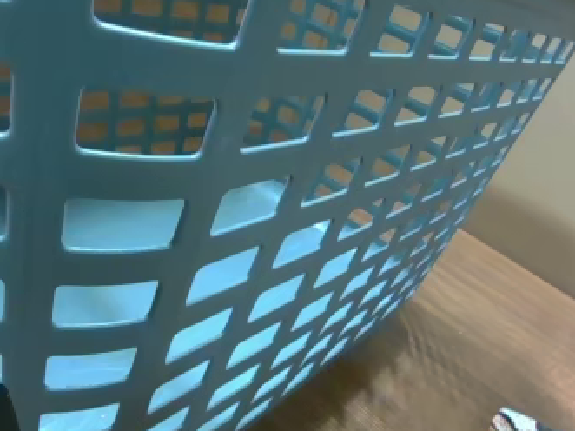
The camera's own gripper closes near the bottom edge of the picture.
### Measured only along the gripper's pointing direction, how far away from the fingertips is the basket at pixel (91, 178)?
0.9 in

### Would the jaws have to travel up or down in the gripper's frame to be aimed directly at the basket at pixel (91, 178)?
up

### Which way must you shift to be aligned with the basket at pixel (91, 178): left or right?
left

